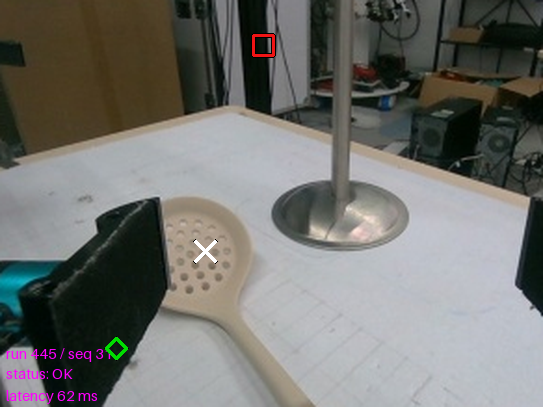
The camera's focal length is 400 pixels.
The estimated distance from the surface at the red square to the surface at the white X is 1358 mm.
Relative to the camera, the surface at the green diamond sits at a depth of 75 mm.
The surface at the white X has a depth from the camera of 352 mm.
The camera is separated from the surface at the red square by 1546 mm.
